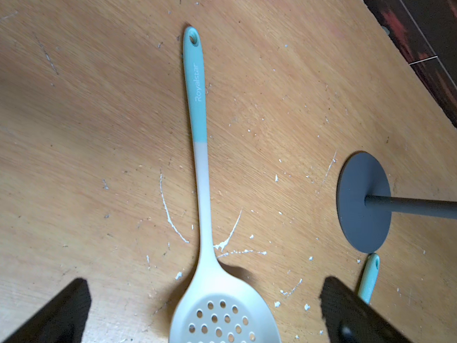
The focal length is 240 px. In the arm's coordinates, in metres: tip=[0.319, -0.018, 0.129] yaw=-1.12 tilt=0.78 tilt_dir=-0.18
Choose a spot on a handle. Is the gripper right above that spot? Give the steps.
Handle: pixel (192, 51)
Spot straight below the gripper: (128, 236)
Gap right in the picture: about 0.052 m
Gap up in the picture: about 0.160 m
Picture right, in the arm's axes = (cos(yaw), sin(yaw)) = (cos(-1.12), sin(-1.12)) = (0.436, -0.900)
Picture up, in the arm's axes = (-sin(yaw), cos(yaw)) = (0.900, 0.436)
Move = gap right * picture right + gap up * picture up = 0.052 * (0.436, -0.900) + 0.160 * (0.900, 0.436) = (0.167, 0.023) m
Target = tip + move = (0.319, -0.018) + (0.167, 0.023) = (0.486, 0.005) m
Length of the move = sqrt(0.167^2 + 0.023^2) = 0.169 m
Lined up (within 0.02 m)? 0.169 >= 0.02, so no
